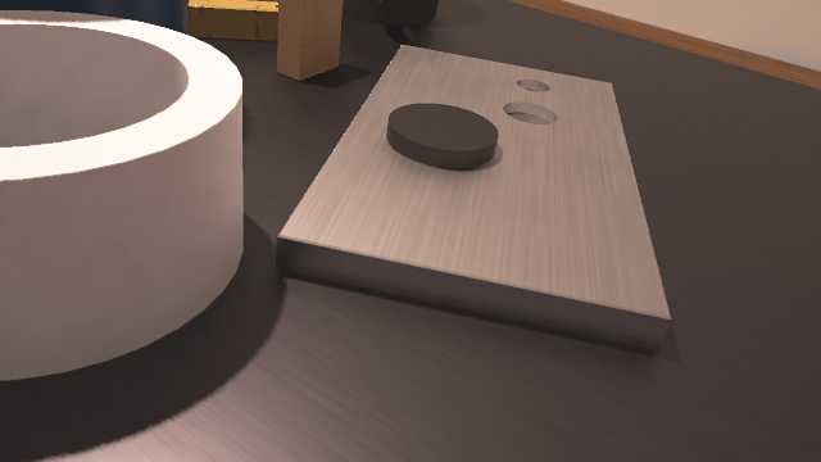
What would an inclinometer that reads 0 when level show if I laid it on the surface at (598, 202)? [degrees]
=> 0 deg.
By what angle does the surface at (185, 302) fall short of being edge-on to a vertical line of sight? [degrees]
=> 0 deg.
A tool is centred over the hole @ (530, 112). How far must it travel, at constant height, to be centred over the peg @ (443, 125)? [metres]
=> 0.056 meters.
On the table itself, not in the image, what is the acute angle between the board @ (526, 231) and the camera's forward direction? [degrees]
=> 5 deg.
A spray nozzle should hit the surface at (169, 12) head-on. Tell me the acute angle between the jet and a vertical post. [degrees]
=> 90 deg.
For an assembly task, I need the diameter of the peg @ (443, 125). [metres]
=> 0.040 meters.
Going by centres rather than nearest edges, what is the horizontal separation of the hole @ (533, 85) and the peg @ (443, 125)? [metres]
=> 0.087 meters.
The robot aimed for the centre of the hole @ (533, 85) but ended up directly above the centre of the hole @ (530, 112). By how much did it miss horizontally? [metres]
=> 0.035 meters.
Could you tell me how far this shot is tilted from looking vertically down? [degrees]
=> 57 deg.
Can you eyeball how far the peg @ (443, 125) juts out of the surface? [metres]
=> 0.007 meters.
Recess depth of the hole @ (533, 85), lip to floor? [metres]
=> 0.005 meters.
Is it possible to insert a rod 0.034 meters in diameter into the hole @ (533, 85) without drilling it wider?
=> Nope.
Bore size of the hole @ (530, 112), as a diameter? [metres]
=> 0.023 meters.
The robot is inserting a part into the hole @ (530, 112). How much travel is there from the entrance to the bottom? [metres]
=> 0.005 meters.
